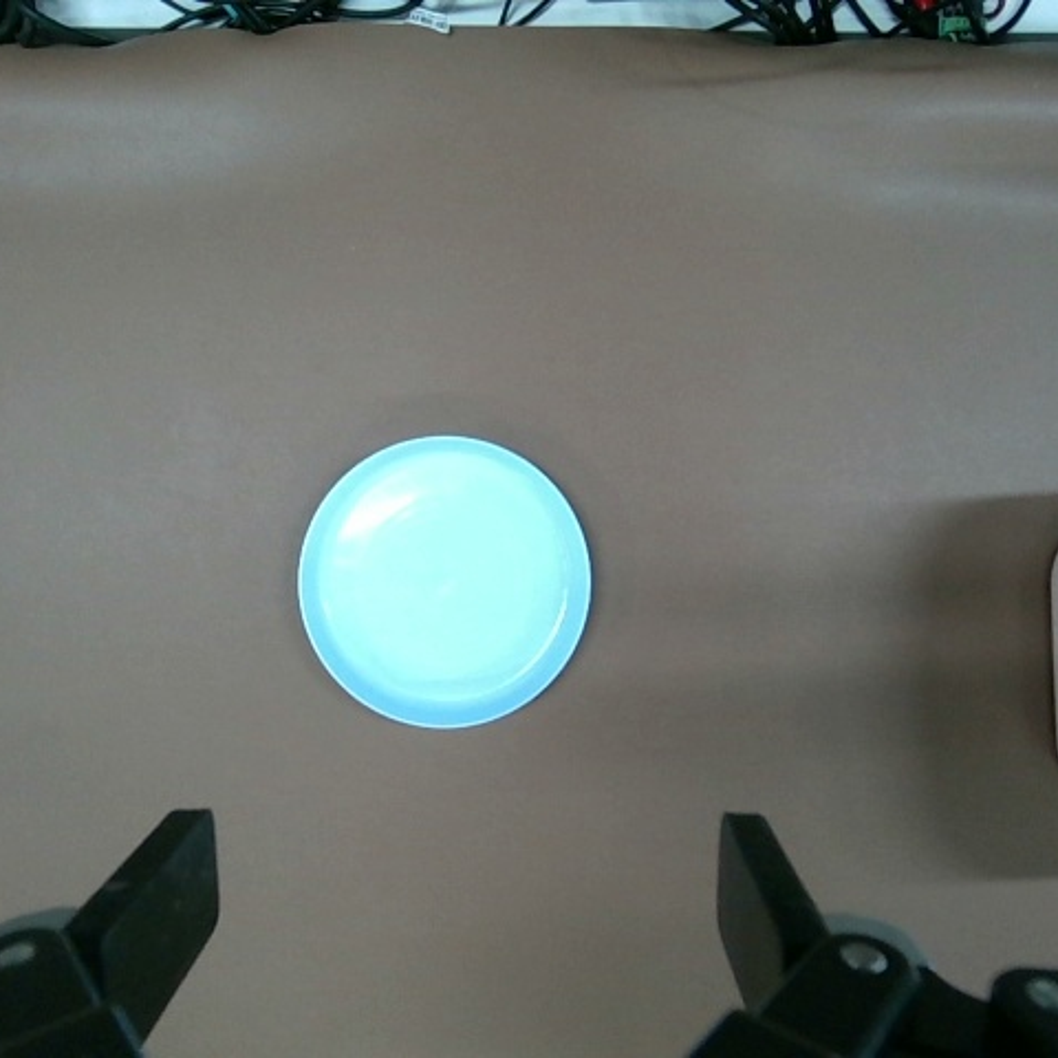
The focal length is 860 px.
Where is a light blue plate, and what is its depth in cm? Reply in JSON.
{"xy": [441, 567], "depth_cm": 55.7}
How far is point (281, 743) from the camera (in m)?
0.560
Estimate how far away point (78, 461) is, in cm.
55.7
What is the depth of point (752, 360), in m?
0.568
